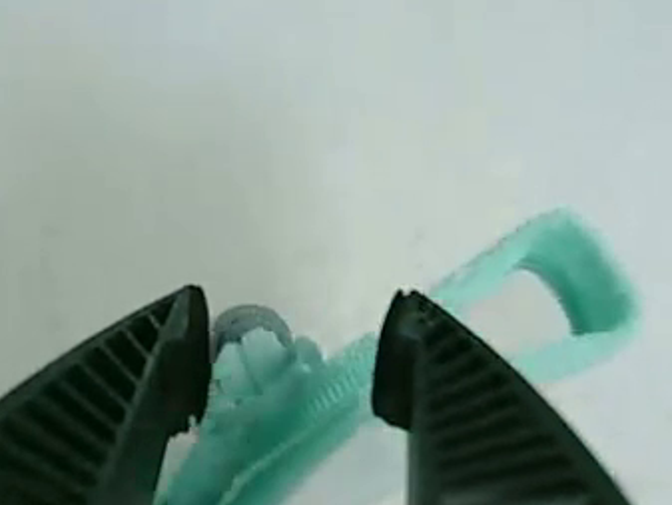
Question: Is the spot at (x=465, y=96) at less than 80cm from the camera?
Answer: Yes

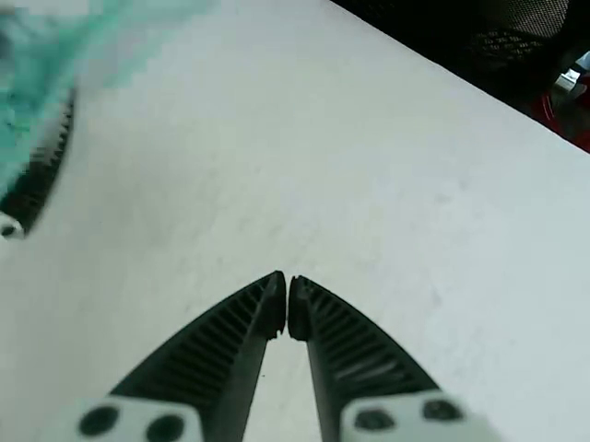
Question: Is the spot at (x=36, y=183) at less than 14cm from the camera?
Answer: No

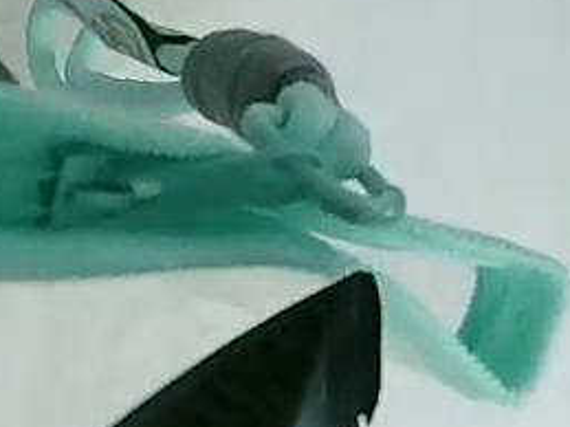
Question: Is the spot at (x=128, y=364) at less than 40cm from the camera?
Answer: Yes

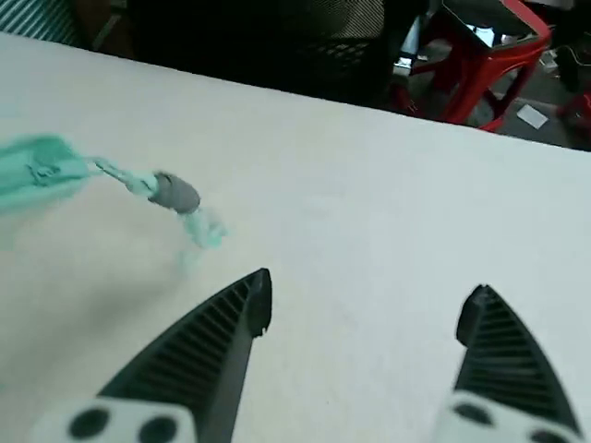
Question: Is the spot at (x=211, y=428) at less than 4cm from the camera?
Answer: No

